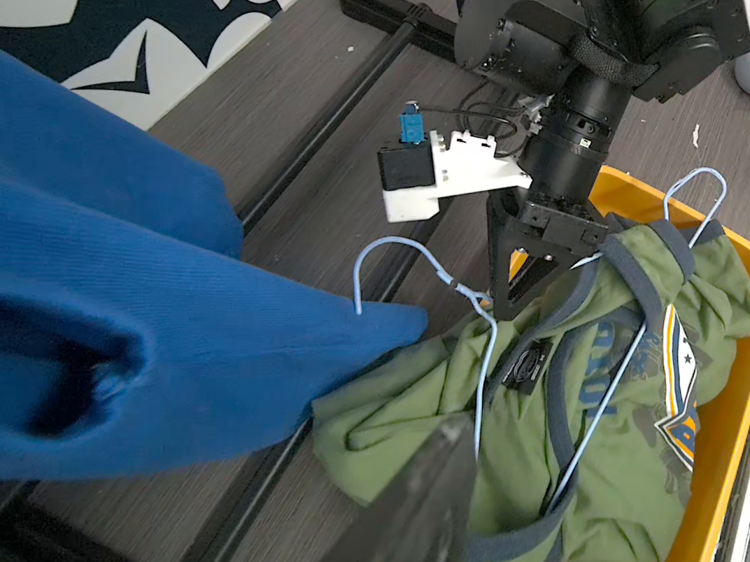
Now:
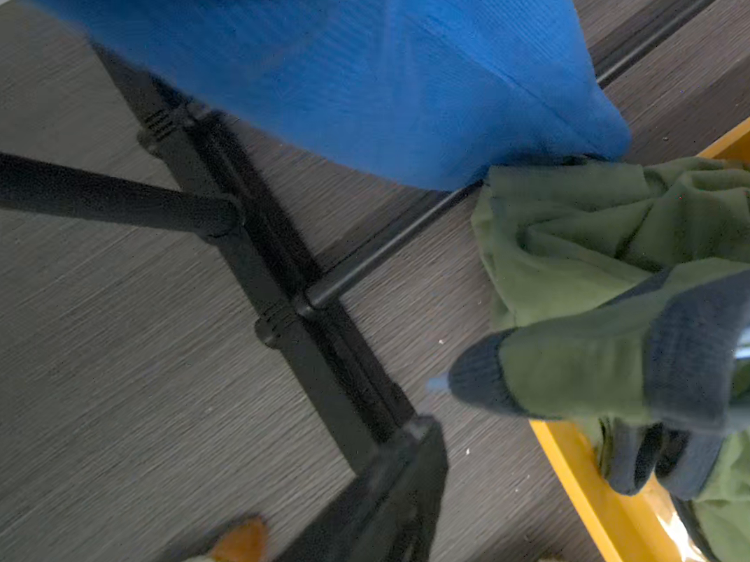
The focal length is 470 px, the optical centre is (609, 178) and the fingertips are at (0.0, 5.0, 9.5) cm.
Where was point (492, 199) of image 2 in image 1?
[317, 428]
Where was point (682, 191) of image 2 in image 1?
[465, 342]
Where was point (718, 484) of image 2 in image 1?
[570, 534]
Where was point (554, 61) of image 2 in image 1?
[309, 321]
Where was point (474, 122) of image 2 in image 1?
[274, 386]
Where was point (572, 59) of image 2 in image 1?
[322, 312]
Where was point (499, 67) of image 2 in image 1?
[269, 346]
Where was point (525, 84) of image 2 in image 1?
[297, 343]
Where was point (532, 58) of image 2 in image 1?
[292, 328]
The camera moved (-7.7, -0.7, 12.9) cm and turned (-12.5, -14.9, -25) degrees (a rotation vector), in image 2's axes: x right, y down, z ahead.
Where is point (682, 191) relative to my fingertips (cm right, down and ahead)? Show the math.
Match in image 1: (465, 342)
Lens distortion: small
Corrected for the turn = (465, 342) rotated by (12.5, 14.9, 25) degrees = (562, 187)
Disparity in x = 562 - 682 = -120 px
Pixels from centre = 562 - 609 = -47 px
Depth = (focal length × move right - pixels from centre × move ahead) / disparity = (470 × (-7.7) - (-47) × 12.9) / (-120) = (-3619 - (-606.3)) / (-120) = -3012.7 / (-120) = 25.1 cm
Right of the camera = (x - centre x) × depth / focal length = (682 - 609) × 25.1 / 470 = 3.9 cm
Down from the camera = (y - centre y) × depth / focal length = (191 - 178) × 25.1 / 470 = 0.7 cm
From the fingertips = (right, down, depth) - fingertips = (3.9, 0.7, 25.1) - (0.0, 5.0, 9.5) = (3.9, -4.3, 15.6) cm
Between the fingers? no
